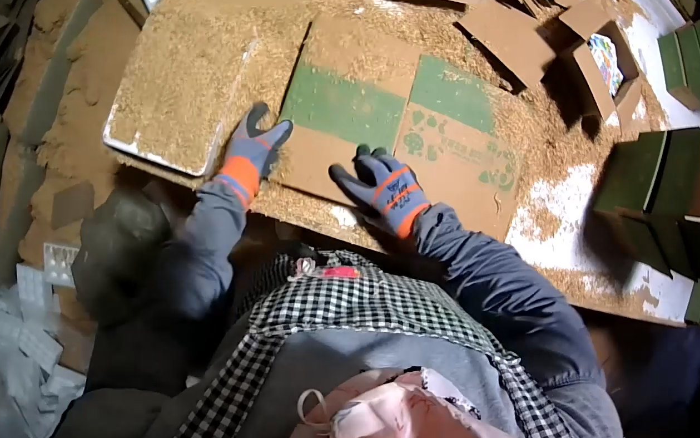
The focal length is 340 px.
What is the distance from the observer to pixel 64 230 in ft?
3.363

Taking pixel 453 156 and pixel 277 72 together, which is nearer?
pixel 277 72

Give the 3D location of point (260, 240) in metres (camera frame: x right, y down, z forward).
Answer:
(-0.310, 0.079, 1.169)

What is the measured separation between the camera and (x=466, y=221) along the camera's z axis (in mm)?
550

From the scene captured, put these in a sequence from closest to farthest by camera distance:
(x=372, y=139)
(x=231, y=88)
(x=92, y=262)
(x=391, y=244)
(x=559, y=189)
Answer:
(x=231, y=88)
(x=372, y=139)
(x=391, y=244)
(x=559, y=189)
(x=92, y=262)

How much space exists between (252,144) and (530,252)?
557mm

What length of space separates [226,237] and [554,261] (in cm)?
64.4

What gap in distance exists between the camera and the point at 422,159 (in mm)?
526

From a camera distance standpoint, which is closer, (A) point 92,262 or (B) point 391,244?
(B) point 391,244

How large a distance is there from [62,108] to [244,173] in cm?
124.5

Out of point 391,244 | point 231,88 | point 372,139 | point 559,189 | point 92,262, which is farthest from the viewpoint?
point 92,262

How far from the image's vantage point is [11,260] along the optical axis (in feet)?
2.947

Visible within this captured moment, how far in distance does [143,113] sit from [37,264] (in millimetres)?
1205

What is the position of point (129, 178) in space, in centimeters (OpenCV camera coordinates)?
(-84.0, -13.5, 110.4)

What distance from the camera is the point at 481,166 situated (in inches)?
21.46

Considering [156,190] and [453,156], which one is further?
[156,190]

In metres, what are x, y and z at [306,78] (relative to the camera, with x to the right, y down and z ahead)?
(-0.062, -0.209, 0.475)

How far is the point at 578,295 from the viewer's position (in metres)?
0.641

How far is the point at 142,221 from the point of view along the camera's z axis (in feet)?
3.340

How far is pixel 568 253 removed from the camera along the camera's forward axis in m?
0.638

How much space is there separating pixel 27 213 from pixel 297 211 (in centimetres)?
132.7

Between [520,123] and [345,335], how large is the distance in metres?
0.502

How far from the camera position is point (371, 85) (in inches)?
19.52
